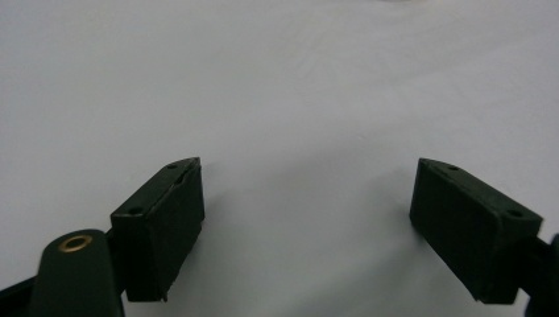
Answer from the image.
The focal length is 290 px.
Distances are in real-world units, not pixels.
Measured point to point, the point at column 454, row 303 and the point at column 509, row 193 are 5 centimeters apart.
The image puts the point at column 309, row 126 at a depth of 13 centimeters.
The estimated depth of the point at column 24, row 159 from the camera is 12 centimeters.
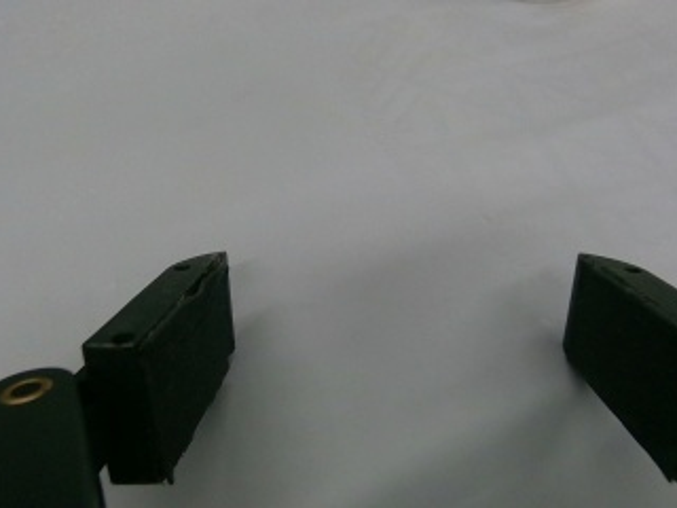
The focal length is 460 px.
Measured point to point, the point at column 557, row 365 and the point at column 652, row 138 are 8 centimeters apart.
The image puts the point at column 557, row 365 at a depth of 10 centimeters.
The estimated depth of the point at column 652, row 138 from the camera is 13 centimeters.
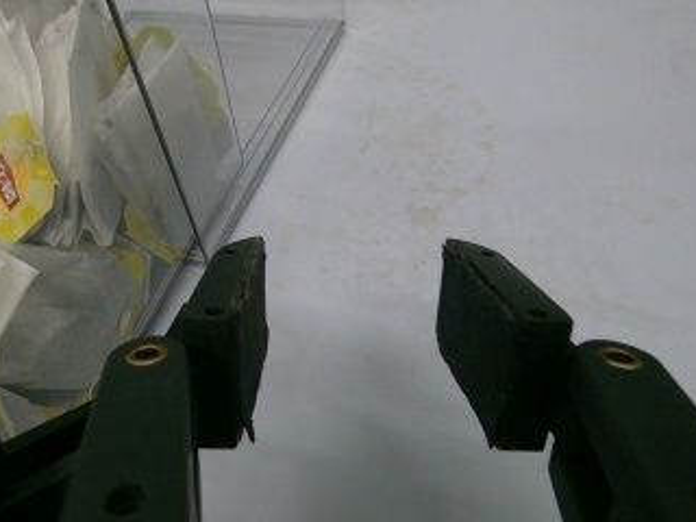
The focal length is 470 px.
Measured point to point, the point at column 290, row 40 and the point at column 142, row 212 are 18 centimeters apart.
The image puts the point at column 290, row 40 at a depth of 27 centimeters.
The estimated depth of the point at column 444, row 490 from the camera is 12 centimeters.
